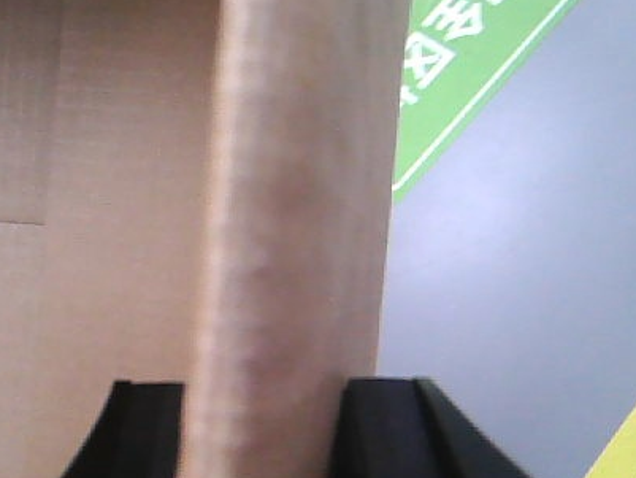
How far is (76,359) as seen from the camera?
31.5 centimetres

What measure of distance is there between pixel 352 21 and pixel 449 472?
0.059m

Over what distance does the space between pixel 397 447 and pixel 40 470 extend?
0.262 meters

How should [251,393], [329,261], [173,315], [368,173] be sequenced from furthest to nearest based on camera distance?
[173,315], [368,173], [329,261], [251,393]

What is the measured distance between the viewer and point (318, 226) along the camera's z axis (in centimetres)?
9.4

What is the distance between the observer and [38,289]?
0.320 metres

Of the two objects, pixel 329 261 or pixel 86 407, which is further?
pixel 86 407

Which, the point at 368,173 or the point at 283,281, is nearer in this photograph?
the point at 283,281

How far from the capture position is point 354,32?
0.110 m

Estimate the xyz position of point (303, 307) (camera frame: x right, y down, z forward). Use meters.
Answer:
(-0.002, 0.008, 0.089)

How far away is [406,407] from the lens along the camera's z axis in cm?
10.6

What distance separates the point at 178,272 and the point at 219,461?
9.32 inches

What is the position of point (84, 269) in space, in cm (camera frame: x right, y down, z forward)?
(-9.6, 1.2, 31.8)

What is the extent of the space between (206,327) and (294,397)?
0.047ft

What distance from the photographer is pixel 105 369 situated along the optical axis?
0.313 metres

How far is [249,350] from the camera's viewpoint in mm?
78

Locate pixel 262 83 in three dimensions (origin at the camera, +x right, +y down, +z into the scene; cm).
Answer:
(-0.6, -1.6, 7.9)

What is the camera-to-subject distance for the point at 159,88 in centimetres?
31.4

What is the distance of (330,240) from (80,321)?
23.7cm

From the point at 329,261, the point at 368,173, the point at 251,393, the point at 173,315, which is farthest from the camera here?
the point at 173,315

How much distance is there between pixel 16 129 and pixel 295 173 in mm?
277

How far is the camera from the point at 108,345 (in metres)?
0.314

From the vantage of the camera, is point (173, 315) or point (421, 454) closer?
point (421, 454)
